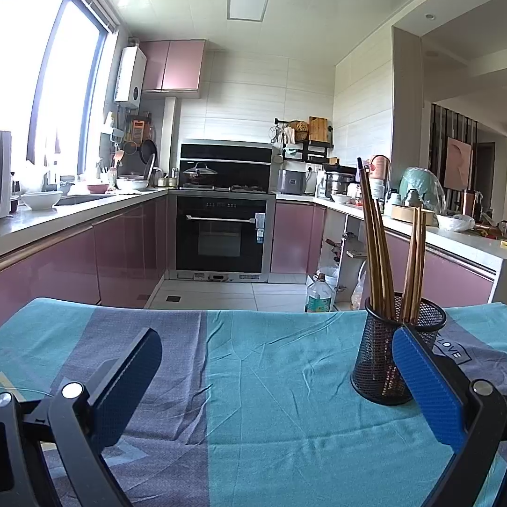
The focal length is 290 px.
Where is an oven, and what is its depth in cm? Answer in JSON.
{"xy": [222, 235], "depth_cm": 247.4}
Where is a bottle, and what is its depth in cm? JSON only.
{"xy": [319, 290], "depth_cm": 192.1}
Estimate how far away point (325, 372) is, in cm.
32.1
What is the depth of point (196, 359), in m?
0.315
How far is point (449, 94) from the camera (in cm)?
259.3
